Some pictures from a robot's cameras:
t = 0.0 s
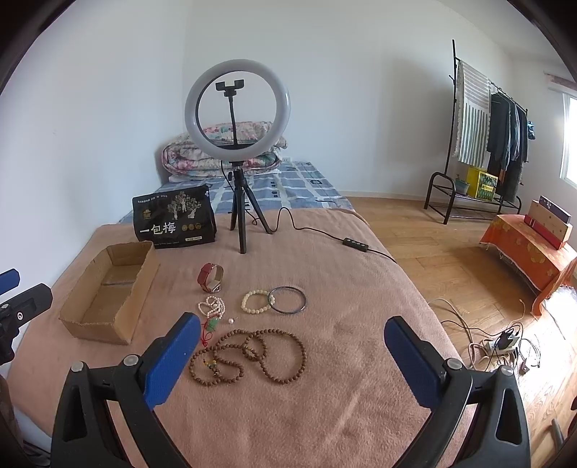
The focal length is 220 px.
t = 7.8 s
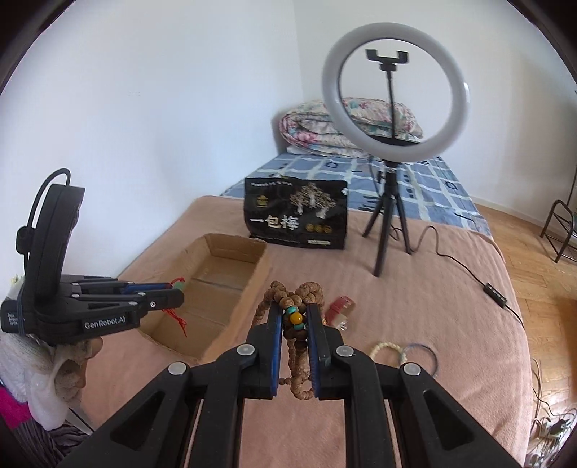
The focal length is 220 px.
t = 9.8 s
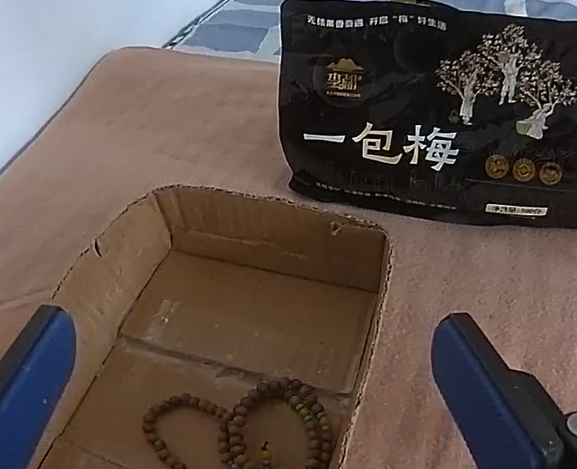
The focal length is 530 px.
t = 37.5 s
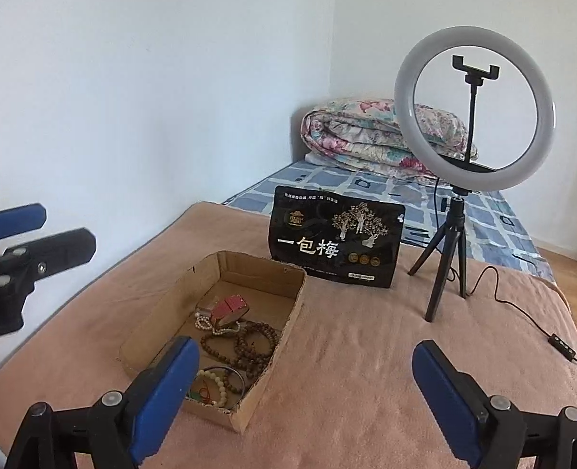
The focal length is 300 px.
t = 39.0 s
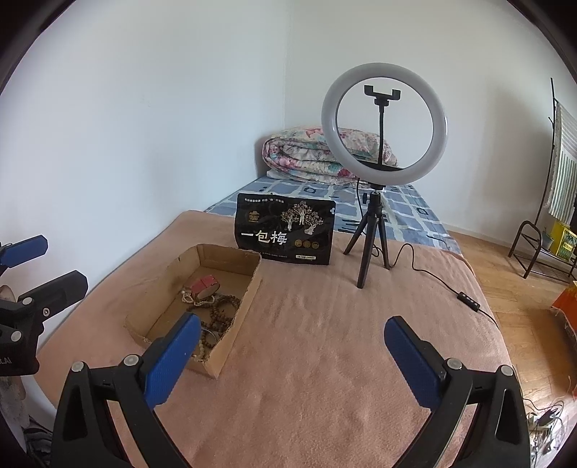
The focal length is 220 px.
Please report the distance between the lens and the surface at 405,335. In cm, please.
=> ~8.6 centimetres
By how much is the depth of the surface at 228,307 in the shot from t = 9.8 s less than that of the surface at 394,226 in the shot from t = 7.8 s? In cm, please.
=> 20.3 centimetres
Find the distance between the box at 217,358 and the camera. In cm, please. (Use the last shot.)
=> ~26.8 centimetres
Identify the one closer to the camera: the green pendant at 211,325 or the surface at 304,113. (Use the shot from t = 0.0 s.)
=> the green pendant at 211,325
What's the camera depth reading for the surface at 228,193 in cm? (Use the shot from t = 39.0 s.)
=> ~101.5 centimetres
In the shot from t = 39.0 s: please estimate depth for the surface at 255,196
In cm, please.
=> ~51.4 centimetres
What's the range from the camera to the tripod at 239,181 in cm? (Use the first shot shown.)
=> ~52.0 centimetres
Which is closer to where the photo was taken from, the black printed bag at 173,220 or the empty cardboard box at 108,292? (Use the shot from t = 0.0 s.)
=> the empty cardboard box
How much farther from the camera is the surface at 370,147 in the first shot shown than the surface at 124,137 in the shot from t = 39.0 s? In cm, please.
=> 128.2 centimetres
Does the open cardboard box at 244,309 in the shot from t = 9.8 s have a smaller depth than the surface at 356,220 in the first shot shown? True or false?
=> true
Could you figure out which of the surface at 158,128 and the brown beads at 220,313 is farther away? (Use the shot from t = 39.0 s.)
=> the surface at 158,128
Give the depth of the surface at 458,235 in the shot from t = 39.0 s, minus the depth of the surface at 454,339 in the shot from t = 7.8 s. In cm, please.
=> 120.7 centimetres
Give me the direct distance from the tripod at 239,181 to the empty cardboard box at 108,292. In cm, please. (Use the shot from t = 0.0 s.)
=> ~42.2 centimetres
